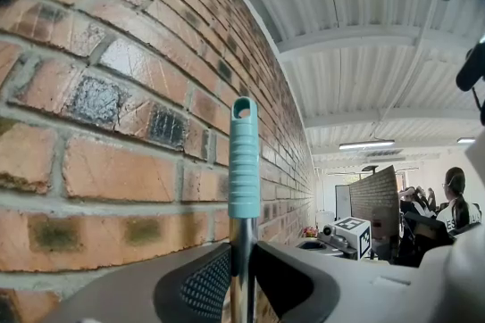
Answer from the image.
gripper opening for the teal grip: 2.2 cm
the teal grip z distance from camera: 10.0 cm
